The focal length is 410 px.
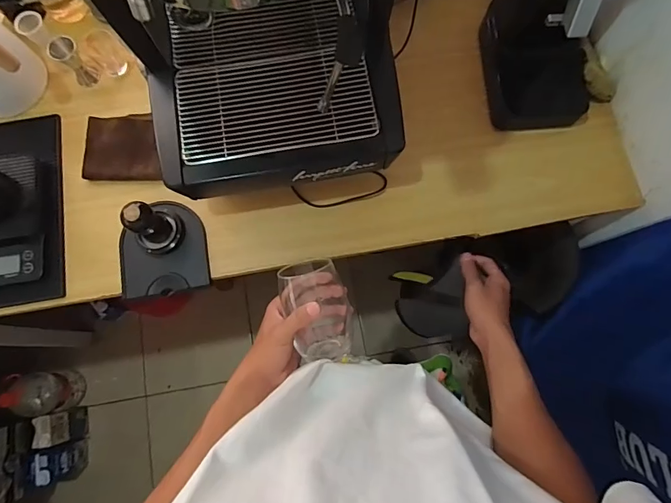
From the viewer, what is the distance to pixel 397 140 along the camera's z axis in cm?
51.3

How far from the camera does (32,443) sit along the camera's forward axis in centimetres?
122.9

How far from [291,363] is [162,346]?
3.720ft

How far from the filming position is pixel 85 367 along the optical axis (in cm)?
147.5

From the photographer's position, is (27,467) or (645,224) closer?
(645,224)

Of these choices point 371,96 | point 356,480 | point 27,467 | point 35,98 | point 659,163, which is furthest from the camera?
point 27,467

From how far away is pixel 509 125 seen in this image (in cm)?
64.6

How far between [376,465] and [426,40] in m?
0.658

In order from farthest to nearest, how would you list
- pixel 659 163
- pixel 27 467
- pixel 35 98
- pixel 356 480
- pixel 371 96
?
pixel 27 467 → pixel 35 98 → pixel 659 163 → pixel 371 96 → pixel 356 480

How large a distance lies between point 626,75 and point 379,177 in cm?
40.0

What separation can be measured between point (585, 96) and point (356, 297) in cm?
101.2

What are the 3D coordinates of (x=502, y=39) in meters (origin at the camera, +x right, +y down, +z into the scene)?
(0.248, -0.316, 0.616)

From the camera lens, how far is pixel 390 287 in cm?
149.2

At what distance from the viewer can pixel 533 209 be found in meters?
0.620

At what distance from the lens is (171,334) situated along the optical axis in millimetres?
1487

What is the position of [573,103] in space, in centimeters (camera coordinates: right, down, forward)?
(36.5, -22.6, 63.5)

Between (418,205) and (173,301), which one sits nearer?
(418,205)

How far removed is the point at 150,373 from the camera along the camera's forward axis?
1480mm

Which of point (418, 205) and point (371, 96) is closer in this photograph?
point (371, 96)

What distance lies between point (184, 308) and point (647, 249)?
4.419 ft

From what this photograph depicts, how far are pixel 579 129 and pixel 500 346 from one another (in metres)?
0.368

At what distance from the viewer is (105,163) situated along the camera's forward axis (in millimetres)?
636

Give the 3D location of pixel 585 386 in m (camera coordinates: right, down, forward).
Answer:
(0.493, 0.267, 0.816)
